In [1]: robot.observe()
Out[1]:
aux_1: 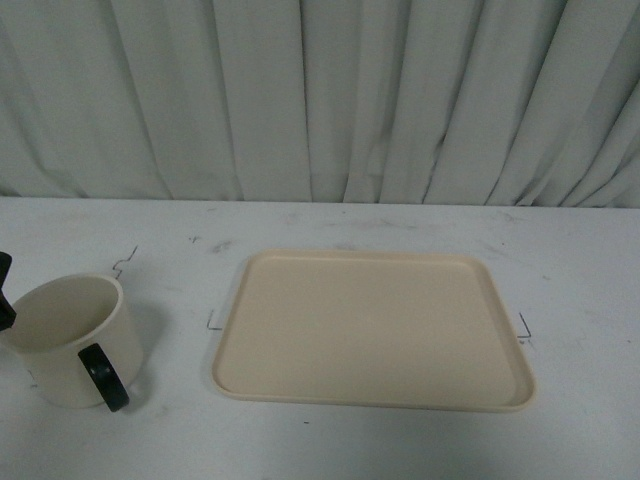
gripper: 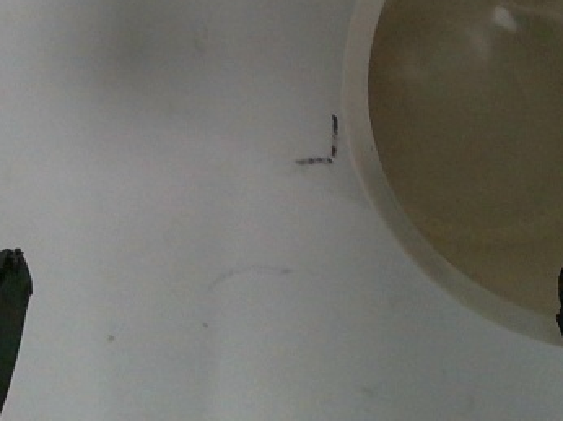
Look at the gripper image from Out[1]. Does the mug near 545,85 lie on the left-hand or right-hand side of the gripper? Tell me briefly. Easy: right.
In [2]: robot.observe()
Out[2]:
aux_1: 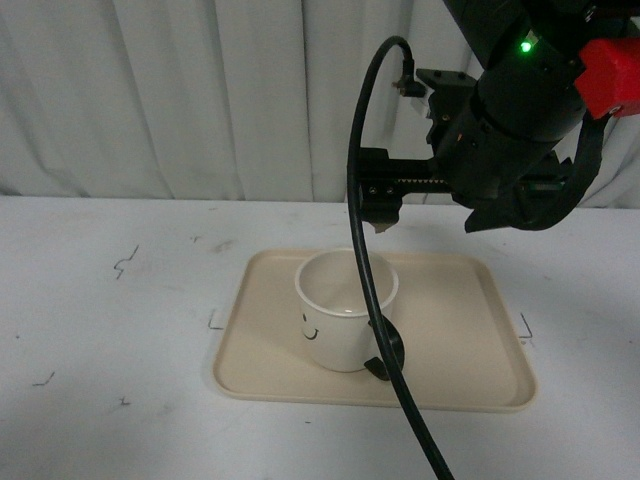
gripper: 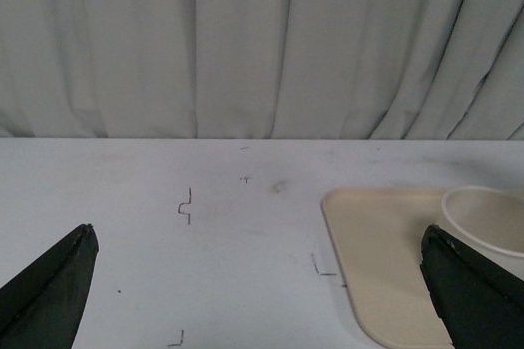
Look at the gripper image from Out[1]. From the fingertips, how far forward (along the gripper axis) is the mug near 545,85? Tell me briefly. 9.0 centimeters in the pointing direction.
